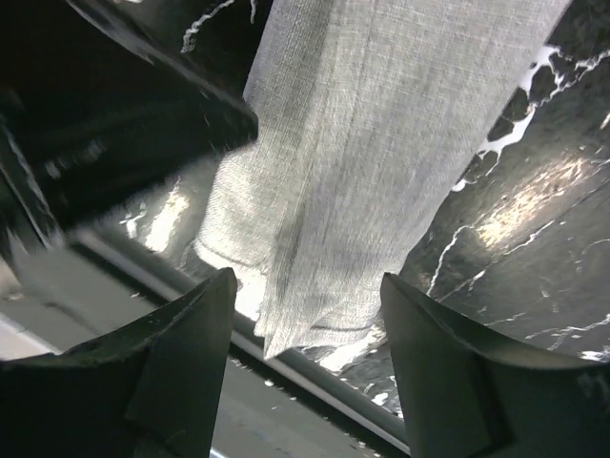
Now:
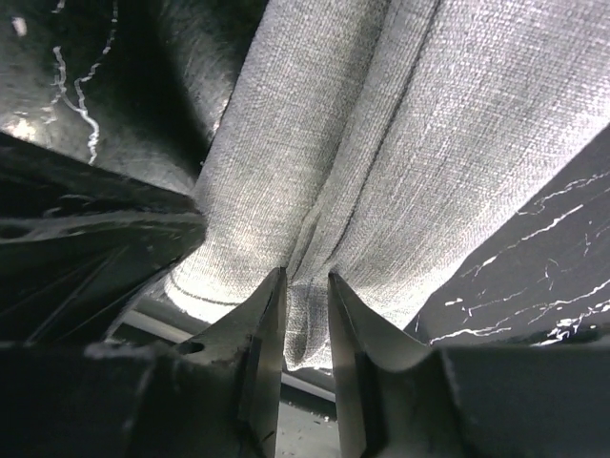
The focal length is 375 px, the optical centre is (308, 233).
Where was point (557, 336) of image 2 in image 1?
hidden
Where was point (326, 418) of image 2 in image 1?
[362, 444]
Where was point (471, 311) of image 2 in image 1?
hidden
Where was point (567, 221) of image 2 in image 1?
[544, 237]
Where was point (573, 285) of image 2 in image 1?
[580, 309]
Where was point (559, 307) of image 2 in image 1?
[576, 335]
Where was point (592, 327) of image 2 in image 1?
out of view
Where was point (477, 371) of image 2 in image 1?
on the gripper
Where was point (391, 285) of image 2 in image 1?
[369, 279]
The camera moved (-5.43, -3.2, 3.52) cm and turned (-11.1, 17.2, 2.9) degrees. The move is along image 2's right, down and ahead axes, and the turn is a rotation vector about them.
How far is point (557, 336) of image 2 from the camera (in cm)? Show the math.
In image 1: hidden, so can't triangulate
Depth by eye ≈ 20.7 cm
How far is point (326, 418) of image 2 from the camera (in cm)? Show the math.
In image 1: (362, 444)
Lens distortion: small
Without the rotation = (362, 444) rotated by (11.1, -17.2, -2.9) degrees = (257, 356)
Disparity in x = 257 − 326 = -69 px
Pixels from centre = 257 − 308 = -51 px
Depth = (focal length × move right − pixels from centre × move ahead) / disparity = (375 × (-5.43) − (-51) × 3.52) / (-69) = (-2036.25 − (-179.52)) / (-69) = -1856.73 / (-69) = 26.9 cm
